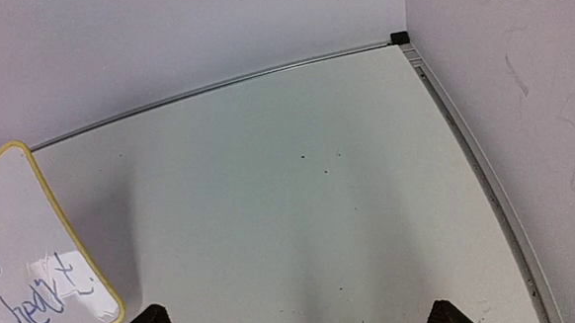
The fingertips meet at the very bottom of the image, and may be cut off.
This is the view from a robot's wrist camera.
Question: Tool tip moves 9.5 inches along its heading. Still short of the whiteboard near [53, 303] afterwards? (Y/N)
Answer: N.

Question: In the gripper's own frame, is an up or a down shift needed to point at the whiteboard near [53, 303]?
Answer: Down.

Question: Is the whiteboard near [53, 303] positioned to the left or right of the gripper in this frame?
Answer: Left.

